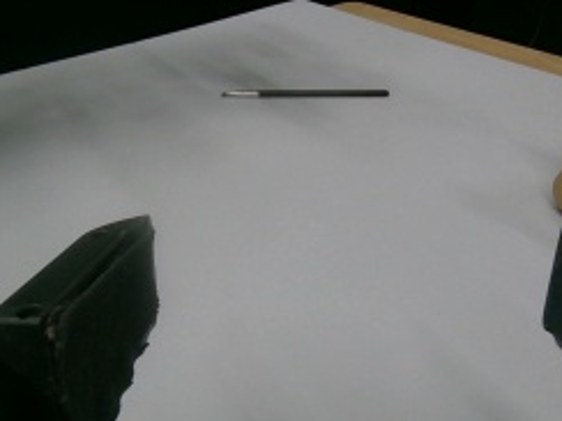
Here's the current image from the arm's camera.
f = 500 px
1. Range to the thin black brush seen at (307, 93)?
roughly 44.5 cm
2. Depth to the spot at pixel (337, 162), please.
roughly 35.5 cm
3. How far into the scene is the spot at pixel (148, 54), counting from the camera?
roughly 56.4 cm
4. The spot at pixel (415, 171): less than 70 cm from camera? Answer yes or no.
yes
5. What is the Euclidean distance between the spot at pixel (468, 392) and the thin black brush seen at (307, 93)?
roughly 30.7 cm
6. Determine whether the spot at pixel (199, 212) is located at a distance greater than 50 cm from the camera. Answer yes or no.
no
